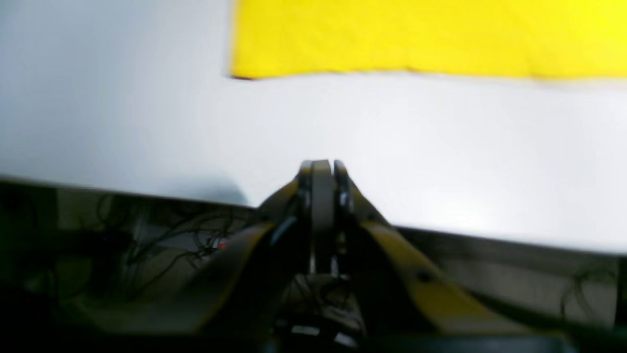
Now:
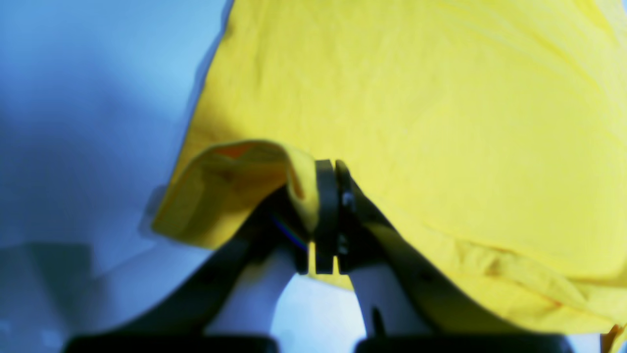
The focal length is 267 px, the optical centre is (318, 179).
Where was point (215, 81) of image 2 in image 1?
out of view
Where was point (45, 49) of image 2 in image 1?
out of view
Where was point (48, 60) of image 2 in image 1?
out of view
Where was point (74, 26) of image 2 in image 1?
out of view
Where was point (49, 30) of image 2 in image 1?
out of view
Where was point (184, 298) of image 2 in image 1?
on the gripper
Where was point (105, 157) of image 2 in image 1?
out of view
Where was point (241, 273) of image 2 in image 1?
on the gripper
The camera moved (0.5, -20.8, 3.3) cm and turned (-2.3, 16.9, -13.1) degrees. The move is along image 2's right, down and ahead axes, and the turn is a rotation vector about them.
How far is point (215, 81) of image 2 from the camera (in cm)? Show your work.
Match in image 1: out of view, so can't triangulate
Depth ~ 17.6 cm
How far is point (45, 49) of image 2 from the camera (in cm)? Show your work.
Match in image 1: out of view, so can't triangulate
Depth ~ 15.0 cm
